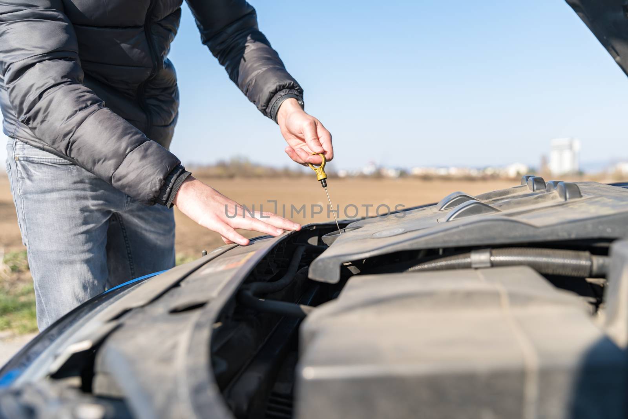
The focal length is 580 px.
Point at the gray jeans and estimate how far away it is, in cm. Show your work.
Pixel: (81, 231)
Edges: (6, 167), (144, 274)
Size in pixels = √((144 − 6)² + (274 − 167)²) = 175 px
True size ≈ 29.3 cm
Distance from the camera = focal length × true size / size in pixels = 580 × 29.3 / 175 = 97.1 cm
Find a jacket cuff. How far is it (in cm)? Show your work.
Pixel: (171, 186)
Edges: (161, 204), (183, 166)
Size in pixels = √((183 − 161)² + (204 − 166)²) = 44 px
True size ≈ 6.3 cm
Distance from the camera = focal length × true size / size in pixels = 580 × 6.3 / 44 = 83.0 cm
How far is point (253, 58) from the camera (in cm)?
115.4
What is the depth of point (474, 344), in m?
0.517
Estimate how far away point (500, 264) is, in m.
0.650
